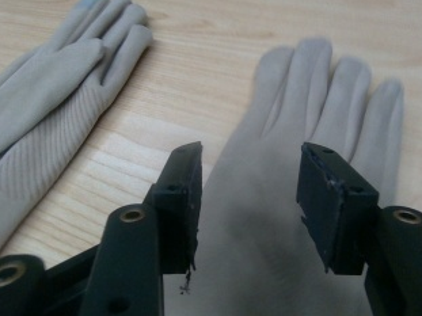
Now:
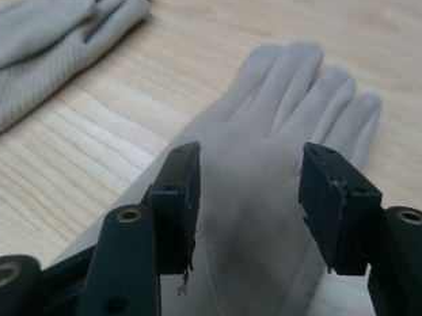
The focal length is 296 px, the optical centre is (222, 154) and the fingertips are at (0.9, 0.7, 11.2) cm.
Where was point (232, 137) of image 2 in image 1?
[272, 152]
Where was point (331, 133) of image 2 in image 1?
[364, 128]
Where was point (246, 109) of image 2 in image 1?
[276, 119]
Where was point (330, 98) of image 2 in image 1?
[352, 91]
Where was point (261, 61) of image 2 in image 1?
[274, 66]
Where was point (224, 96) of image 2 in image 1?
[251, 110]
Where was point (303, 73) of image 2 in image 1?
[319, 71]
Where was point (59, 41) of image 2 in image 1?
[77, 89]
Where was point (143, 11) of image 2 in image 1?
[146, 40]
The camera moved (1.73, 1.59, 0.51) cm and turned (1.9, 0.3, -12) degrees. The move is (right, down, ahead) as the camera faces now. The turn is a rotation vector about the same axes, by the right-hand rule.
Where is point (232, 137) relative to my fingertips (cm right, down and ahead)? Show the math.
In image 1: (272, 152)
Lens distortion: small
Corrected for the turn = (272, 152) rotated by (-1.9, -0.3, 12) degrees = (269, 172)
Shift in x = 269 - 232 = 37 px
Pixels from centre = 269 - 222 = 47 px
Depth = (focal length * move right - pixels from centre * move ahead) / shift = (296 * 1.73 - 47 * 0.51) / 37 = (512.08 - 23.97) / 37 = 488.11 / 37 = 13.2 cm
Right of the camera = (x - centre x) * depth / focal length = (232 - 222) * 13.2 / 296 = 0.4 cm
Down from the camera = (y - centre y) * depth / focal length = (137 - 154) * 13.2 / 296 = -0.8 cm
Offset = (right, down, depth) - fingertips = (0.4, -0.8, 13.2) - (0.9, 0.7, 11.2) = (-0.5, -1.5, 2.0) cm
Between the fingers? no
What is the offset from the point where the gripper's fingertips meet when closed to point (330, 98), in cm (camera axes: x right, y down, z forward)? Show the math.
In image 1: (352, 91)
Lens distortion: small
Corrected for the turn = (352, 91) rotated by (-1.9, -0.3, 12) degrees = (359, 129)
Shift in y = 129 - 98 = 31 px
Pixels from centre = 129 - 154 = -25 px
Depth = (focal length * move down - pixels from centre * move ahead) / shift = (296 * 1.59 - (-25) * 0.51) / 31 = (470.64 - (-12.75)) / 31 = 483.39 / 31 = 15.6 cm
Right of the camera = (x - centre x) * depth / focal length = (330 - 222) * 15.6 / 296 = 5.7 cm
Down from the camera = (y - centre y) * depth / focal length = (98 - 154) * 15.6 / 296 = -3.0 cm
Offset = (right, down, depth) - fingertips = (5.7, -3.0, 15.6) - (0.9, 0.7, 11.2) = (4.8, -3.7, 4.4) cm
Between the fingers? no
